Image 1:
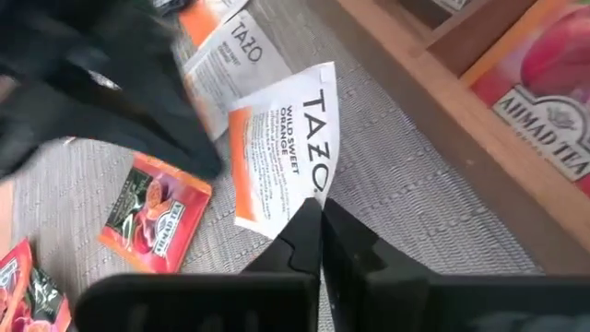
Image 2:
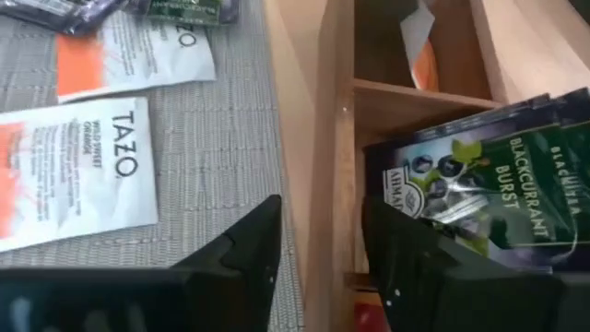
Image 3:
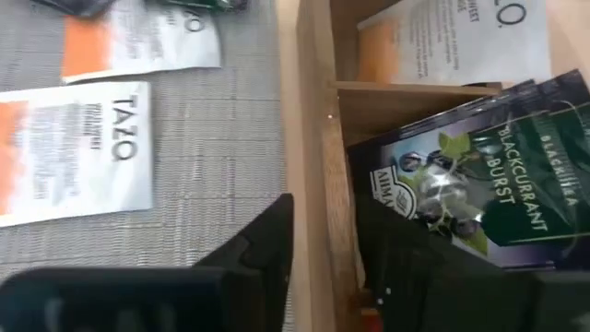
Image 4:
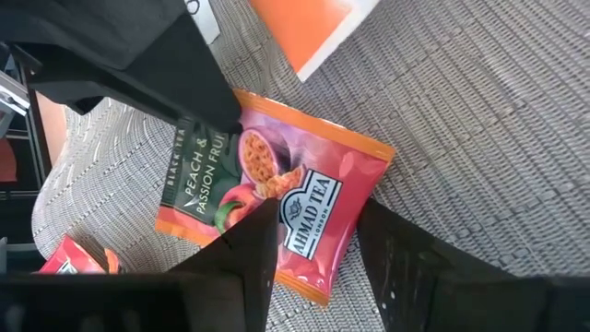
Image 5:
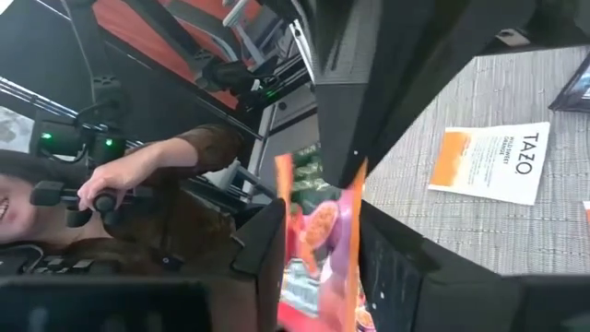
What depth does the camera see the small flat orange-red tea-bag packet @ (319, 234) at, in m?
Maybe 0.106 meters.
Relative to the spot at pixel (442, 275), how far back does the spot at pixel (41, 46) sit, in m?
The gap is 0.727 meters.
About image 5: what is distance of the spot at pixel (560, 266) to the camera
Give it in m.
0.188 meters from the camera.
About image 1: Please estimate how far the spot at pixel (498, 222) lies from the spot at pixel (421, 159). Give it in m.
Around 0.035 meters, point to point.
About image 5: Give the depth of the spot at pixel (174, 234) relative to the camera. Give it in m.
About 0.535 meters.
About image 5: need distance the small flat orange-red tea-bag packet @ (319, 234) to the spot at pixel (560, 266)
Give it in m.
~0.184 meters
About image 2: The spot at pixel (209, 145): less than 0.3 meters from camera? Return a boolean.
True
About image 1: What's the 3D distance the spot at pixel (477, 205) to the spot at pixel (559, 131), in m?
They're about 0.037 meters apart.
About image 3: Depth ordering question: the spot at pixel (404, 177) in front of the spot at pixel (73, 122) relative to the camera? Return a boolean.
True
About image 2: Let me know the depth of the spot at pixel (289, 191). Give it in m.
Looks like 0.151 meters.
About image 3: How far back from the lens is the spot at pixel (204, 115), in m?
It's roughly 0.151 meters from the lens.
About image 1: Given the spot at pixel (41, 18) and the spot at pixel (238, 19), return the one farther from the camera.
The farther one is the spot at pixel (238, 19).
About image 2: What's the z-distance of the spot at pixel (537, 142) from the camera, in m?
Around 0.106 meters.
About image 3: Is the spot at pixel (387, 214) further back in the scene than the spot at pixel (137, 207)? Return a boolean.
False
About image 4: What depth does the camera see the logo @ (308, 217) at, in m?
The camera is 0.103 meters from the logo @ (308, 217).
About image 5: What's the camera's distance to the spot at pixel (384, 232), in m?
Looks like 0.079 meters.
